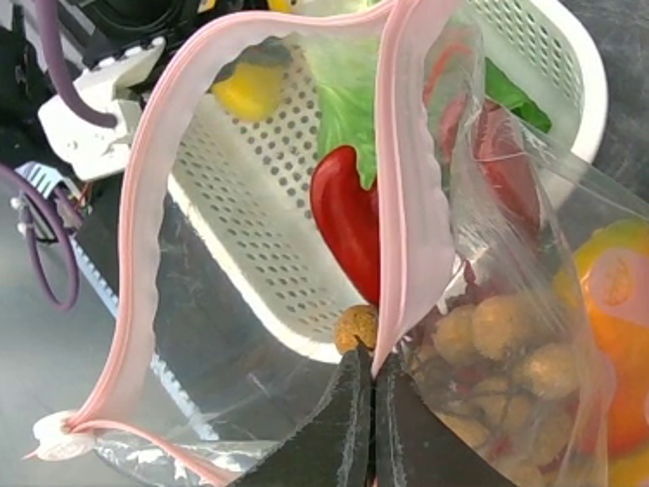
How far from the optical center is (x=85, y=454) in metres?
0.564

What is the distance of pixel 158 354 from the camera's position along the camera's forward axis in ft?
1.802

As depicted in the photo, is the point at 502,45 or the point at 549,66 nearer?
the point at 549,66

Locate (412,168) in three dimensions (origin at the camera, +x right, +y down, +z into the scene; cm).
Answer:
(2.0, -1.6, 14.9)

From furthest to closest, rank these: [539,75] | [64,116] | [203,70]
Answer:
[539,75], [64,116], [203,70]

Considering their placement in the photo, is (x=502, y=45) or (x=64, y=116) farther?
(x=502, y=45)

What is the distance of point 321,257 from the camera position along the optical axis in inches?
19.05

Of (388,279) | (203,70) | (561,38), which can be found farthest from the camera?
(561,38)

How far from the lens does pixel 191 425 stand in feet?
1.711

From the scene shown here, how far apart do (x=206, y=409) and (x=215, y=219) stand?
0.158m

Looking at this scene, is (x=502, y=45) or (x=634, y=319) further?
(x=502, y=45)

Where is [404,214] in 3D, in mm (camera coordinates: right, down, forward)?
(17, -6, 143)

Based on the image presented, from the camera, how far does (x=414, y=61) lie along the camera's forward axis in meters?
0.163

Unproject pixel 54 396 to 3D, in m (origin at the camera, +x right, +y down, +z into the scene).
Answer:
(-0.232, 0.132, 0.598)

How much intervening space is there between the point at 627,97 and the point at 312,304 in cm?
23.5

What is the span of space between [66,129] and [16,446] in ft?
1.177

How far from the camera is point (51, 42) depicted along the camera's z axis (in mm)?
339

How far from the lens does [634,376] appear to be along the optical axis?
0.843 ft

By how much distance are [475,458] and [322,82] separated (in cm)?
34.9

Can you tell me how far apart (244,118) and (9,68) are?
0.168m

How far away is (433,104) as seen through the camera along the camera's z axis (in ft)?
0.565

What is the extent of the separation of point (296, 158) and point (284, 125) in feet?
0.099

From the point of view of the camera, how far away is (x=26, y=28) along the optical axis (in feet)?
2.307
